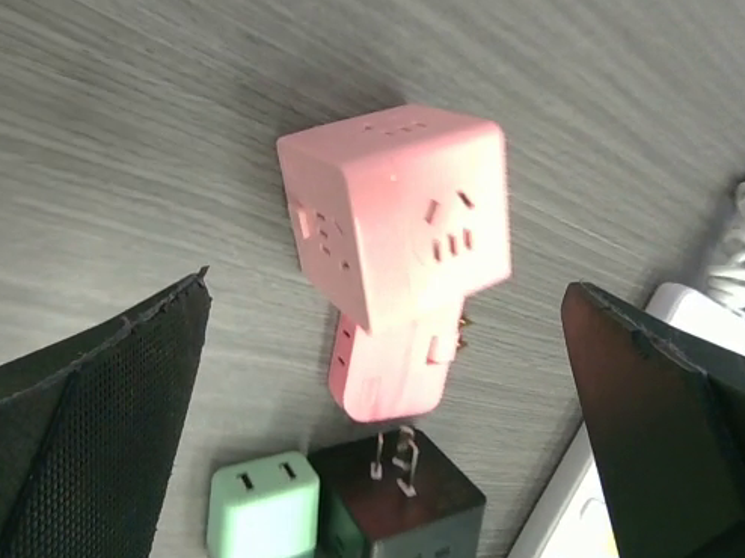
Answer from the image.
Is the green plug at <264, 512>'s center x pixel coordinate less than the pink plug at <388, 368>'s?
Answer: Yes
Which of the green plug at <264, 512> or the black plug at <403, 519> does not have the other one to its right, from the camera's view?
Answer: The black plug
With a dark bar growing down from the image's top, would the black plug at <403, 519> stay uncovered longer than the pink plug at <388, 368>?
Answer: Yes
